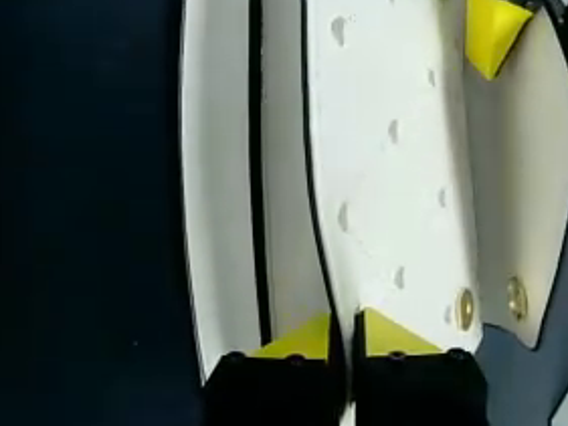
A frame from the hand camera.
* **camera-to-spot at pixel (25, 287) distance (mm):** 106
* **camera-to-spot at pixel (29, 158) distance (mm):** 107
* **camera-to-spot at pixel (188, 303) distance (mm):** 140
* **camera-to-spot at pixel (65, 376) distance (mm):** 111
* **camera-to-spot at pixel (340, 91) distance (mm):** 107
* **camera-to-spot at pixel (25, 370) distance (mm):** 103
